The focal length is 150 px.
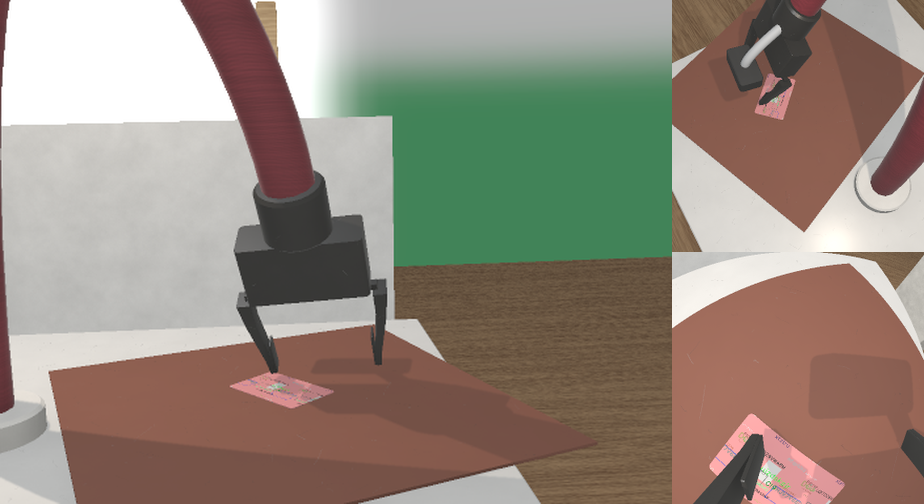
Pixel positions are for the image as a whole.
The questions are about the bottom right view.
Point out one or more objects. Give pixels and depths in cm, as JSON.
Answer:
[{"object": "card", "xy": [783, 476], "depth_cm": 8.8}]

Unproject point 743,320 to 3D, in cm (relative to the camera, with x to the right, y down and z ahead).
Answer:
(-4.4, -4.8, 11.5)

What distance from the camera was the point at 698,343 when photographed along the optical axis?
107 mm

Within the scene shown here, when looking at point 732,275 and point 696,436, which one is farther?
point 732,275

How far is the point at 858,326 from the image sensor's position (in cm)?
12.3

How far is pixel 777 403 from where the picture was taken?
0.101 meters

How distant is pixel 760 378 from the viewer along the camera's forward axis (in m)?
0.104

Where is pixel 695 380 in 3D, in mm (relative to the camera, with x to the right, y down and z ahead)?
(-77, 0, 100)

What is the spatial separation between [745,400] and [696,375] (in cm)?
4.5

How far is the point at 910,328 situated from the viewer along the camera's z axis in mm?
135

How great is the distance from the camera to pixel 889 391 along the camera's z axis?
0.111 metres

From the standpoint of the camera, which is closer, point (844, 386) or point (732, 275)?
point (844, 386)

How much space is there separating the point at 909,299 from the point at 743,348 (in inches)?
55.12

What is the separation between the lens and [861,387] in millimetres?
109

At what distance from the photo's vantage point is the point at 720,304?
118 mm

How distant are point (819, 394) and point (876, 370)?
53 mm

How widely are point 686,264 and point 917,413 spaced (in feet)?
2.037
